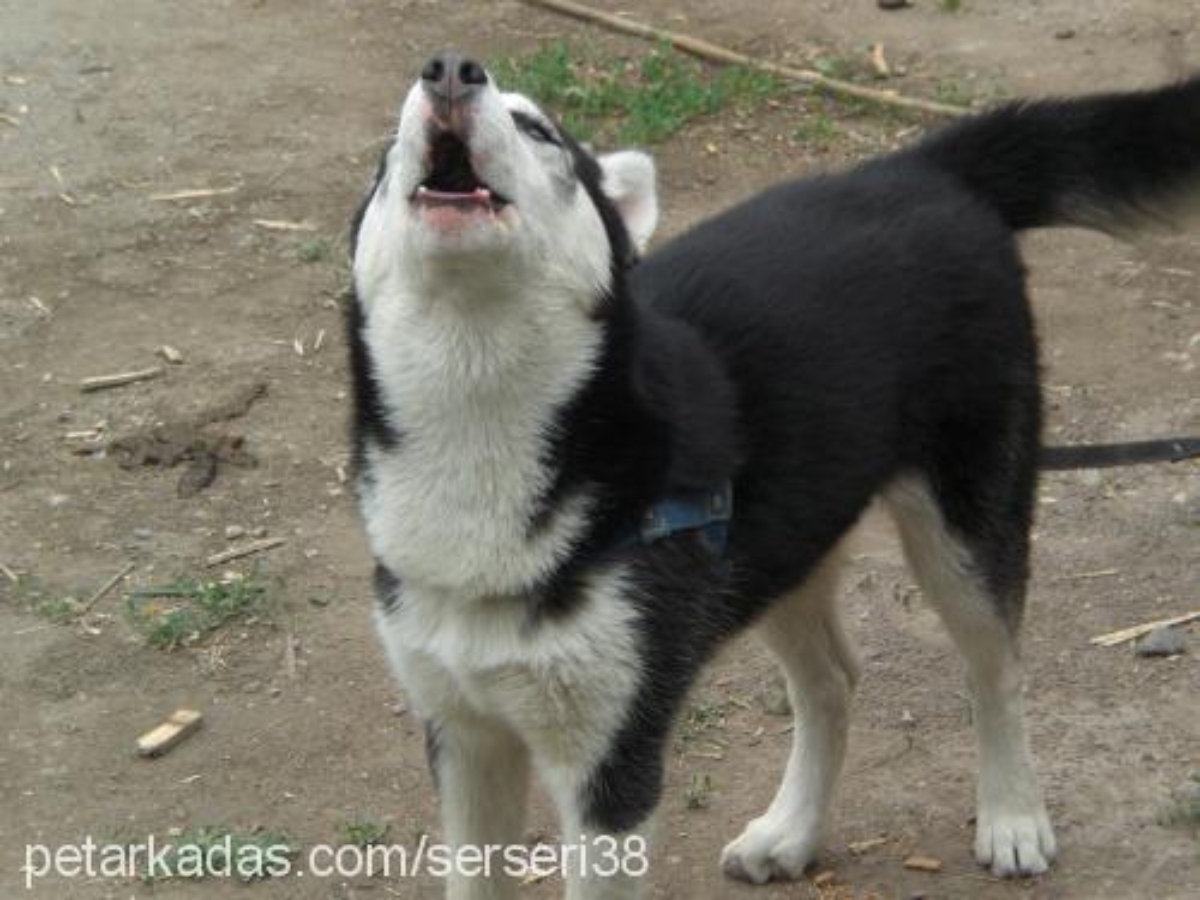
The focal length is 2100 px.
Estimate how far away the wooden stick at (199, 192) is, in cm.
858.6
